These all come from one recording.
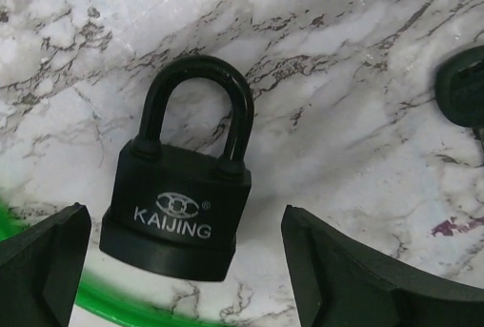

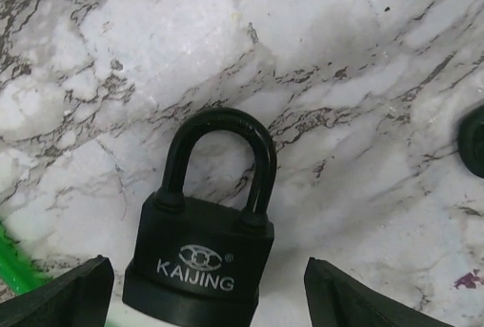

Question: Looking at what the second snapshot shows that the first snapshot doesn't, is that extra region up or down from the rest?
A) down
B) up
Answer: B)

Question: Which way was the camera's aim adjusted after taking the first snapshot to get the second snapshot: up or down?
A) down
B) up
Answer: B)

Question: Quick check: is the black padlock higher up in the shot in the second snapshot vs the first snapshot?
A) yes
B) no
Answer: B)

